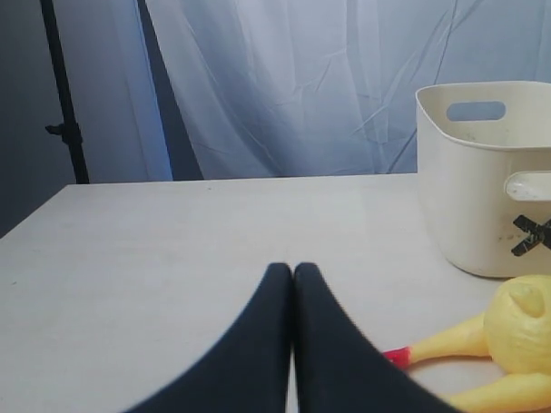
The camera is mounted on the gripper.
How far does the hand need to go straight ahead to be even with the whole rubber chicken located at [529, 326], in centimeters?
approximately 15 cm
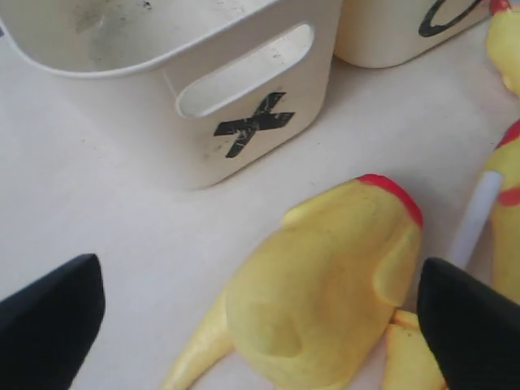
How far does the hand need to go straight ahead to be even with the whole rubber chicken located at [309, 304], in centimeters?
approximately 5 cm
